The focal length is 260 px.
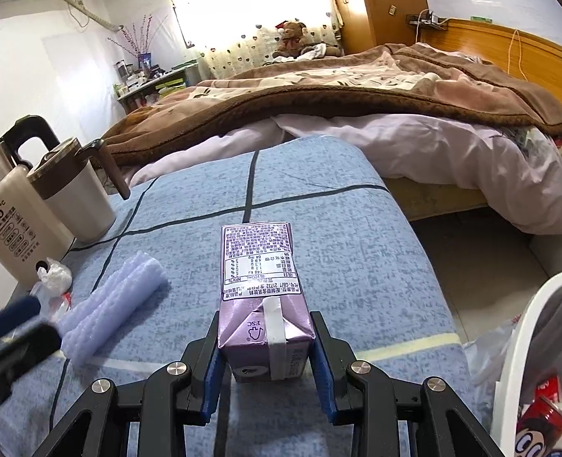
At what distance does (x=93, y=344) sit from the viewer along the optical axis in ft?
0.463

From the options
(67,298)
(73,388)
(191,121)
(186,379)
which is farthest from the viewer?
(191,121)

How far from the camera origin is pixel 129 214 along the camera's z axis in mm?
302

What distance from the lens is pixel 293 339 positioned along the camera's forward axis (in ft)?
0.286

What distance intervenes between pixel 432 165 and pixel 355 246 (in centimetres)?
39.7

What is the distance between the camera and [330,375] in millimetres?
72

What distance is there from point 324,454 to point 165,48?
2898 millimetres

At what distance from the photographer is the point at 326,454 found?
8.6 cm

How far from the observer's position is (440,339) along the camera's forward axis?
116mm

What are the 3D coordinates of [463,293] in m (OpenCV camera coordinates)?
(0.504, 0.160, 0.559)

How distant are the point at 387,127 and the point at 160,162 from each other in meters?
0.468

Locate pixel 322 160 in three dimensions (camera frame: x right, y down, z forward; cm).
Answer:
(4.7, -7.8, 28.6)

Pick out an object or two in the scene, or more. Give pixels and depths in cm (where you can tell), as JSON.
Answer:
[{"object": "blue cloth table", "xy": [351, 233], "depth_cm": 19.3}, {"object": "purple drink carton", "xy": [259, 284], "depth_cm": 10.3}, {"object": "white-rimmed trash bin", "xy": [527, 351]}]

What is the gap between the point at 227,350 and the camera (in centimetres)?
8.6

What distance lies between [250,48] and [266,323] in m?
2.657

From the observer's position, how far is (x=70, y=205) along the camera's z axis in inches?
9.46

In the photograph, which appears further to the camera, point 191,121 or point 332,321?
point 191,121

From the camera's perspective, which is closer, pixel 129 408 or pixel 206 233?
pixel 129 408
